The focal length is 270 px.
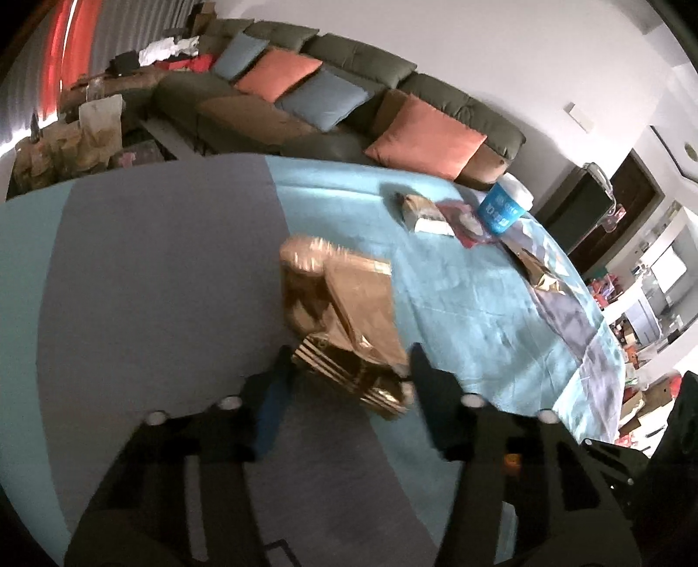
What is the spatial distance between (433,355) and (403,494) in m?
0.095

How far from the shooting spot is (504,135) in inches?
40.73

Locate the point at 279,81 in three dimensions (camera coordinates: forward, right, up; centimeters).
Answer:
(118.8, -42.4, 116.5)

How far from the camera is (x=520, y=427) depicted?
0.209ft

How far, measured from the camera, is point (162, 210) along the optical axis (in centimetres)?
14.6

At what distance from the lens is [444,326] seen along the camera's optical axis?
0.193m

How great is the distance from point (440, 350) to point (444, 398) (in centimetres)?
10.0

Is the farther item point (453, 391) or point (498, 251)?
point (498, 251)

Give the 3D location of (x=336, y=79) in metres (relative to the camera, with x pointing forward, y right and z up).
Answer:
(1.127, -0.089, 1.088)

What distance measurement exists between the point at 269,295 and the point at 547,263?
1.482 ft

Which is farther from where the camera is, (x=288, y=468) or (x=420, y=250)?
(x=420, y=250)

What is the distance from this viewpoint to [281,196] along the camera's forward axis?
0.201m

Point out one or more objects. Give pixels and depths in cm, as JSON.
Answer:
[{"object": "green sofa", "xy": [372, 61], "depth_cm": 113.3}, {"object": "crumpled gold foil wrapper", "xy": [349, 319], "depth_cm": 11.5}]

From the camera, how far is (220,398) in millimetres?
106

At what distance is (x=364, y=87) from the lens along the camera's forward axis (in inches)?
44.88

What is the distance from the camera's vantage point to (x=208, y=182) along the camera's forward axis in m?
0.176

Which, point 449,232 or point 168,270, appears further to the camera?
point 449,232

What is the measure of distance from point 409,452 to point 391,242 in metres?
0.164
